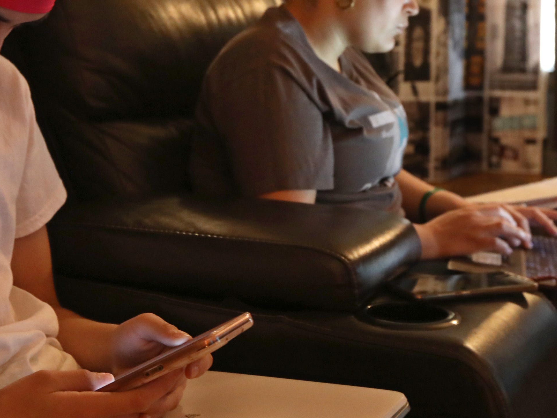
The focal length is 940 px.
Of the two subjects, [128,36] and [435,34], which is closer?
[128,36]

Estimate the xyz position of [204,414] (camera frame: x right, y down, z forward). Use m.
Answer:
(-0.07, 0.19, 0.87)

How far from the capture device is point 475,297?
1140 mm

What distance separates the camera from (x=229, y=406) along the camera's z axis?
0.89 metres

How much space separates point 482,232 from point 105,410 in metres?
0.81

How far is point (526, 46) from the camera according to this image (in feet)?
16.1

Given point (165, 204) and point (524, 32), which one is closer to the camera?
point (165, 204)

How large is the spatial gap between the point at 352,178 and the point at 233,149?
24 cm

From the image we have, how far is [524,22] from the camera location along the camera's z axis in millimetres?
4879

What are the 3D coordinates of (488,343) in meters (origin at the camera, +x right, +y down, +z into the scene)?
(0.22, 0.14, 1.01)

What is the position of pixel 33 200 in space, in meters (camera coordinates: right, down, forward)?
(-0.28, -0.01, 1.04)

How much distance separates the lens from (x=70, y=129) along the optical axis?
4.96 ft

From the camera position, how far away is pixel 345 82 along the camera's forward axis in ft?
5.12

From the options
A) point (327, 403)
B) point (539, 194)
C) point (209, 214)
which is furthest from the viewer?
point (539, 194)

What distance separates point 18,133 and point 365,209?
0.50m

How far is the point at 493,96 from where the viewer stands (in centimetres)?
503

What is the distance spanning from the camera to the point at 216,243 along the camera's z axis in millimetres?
1167

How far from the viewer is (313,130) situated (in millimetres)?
1434

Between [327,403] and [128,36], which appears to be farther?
[128,36]

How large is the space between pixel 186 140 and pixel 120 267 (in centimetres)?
44

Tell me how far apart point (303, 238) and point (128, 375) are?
40 centimetres

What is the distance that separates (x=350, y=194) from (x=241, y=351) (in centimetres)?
51

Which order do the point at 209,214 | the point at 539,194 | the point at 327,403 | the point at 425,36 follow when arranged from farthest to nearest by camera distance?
the point at 425,36, the point at 539,194, the point at 209,214, the point at 327,403
